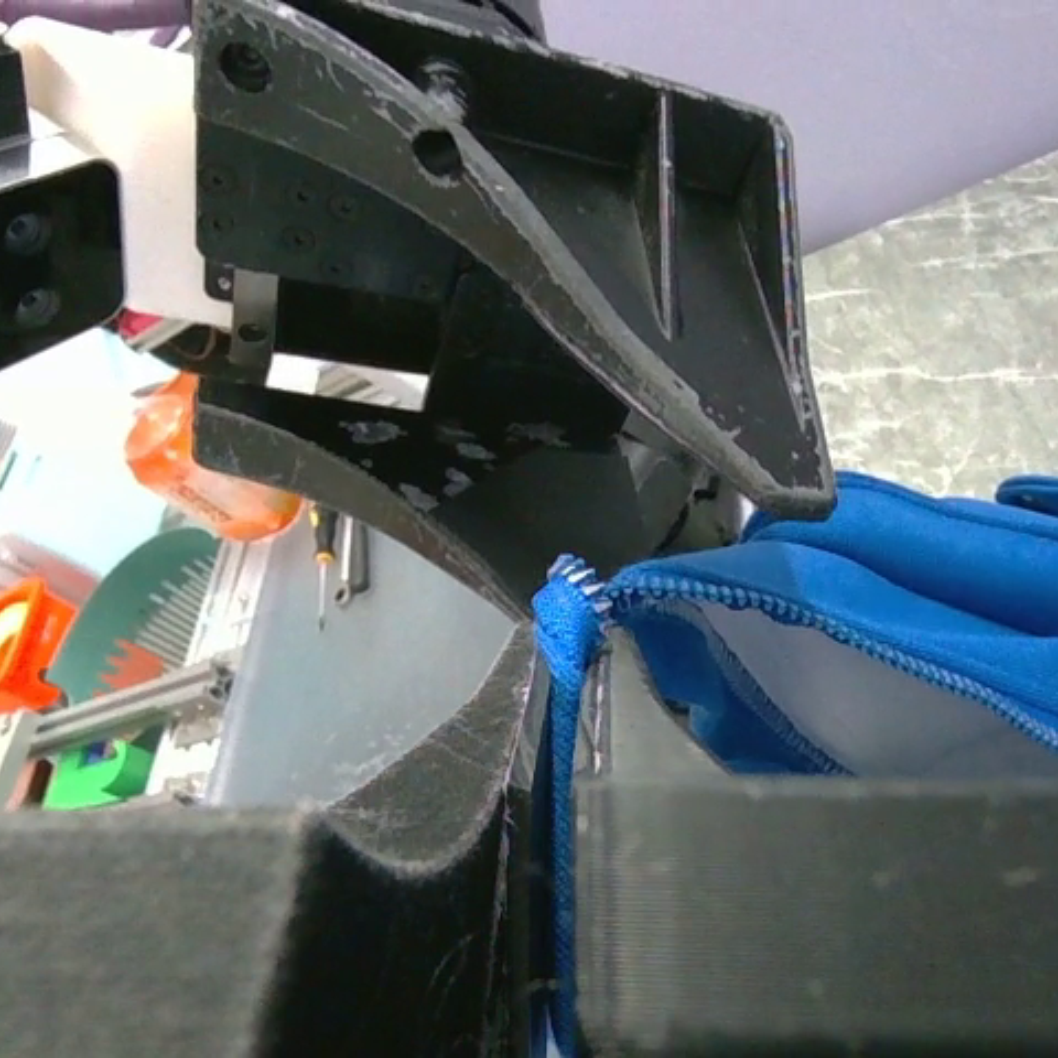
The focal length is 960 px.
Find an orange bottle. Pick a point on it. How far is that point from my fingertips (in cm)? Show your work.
Where the fingertips would meet: pixel (584, 645), depth ≈ 14.9 cm
Orange bottle: pixel (243, 508), depth ≈ 90.2 cm
Forward = object depth - fingertip depth = 90.2 - 14.9 = 75.3 cm
Right of the fingertips ≈ -35.1 cm
Down from the fingertips ≈ -3.4 cm
Distance = √(forward² + right² + down²) = √(75.3² + (-35.1)² + (-3.4)²) = 83.1 cm
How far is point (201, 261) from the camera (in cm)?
19.5
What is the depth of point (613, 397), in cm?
22.7
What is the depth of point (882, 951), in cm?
3.0
